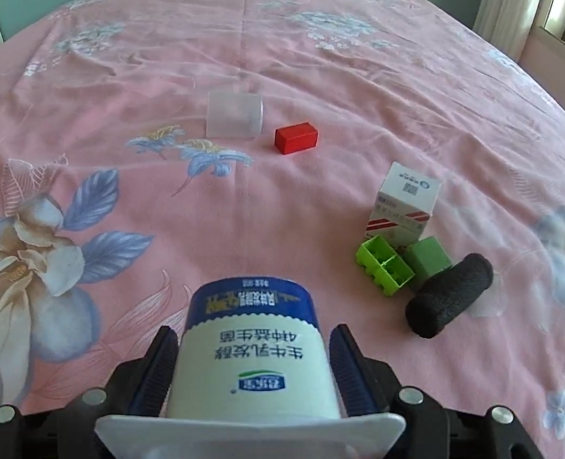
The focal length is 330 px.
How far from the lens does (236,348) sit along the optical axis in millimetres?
77

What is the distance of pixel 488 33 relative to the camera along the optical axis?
1.42 meters

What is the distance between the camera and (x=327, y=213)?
11.02 inches

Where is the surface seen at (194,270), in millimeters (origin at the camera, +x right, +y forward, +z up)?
(-64, 231, -30)

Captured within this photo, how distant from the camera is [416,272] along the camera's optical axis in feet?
0.76

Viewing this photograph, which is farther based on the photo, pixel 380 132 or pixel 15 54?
pixel 15 54

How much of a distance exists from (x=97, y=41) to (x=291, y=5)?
0.53m

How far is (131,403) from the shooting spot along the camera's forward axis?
6.5 centimetres

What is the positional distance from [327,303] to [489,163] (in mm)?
301

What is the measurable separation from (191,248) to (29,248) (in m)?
0.15

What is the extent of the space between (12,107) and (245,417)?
23.96 inches

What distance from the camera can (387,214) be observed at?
241 millimetres

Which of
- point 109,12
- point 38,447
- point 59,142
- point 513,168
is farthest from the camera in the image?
point 109,12

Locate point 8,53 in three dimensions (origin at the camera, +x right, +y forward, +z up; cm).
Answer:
(-79.6, 61.0, 55.6)

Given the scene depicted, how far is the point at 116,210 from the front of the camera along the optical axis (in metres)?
0.26

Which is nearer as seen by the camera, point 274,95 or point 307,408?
point 307,408

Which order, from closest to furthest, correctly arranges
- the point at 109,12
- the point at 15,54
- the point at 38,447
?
the point at 38,447 < the point at 15,54 < the point at 109,12

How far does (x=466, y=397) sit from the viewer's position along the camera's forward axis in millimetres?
182

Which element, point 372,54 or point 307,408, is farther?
point 372,54

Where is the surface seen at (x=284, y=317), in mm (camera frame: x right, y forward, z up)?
(1, 89, -25)

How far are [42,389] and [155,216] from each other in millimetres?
164

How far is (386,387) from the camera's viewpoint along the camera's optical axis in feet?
0.27

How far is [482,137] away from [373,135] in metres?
0.19
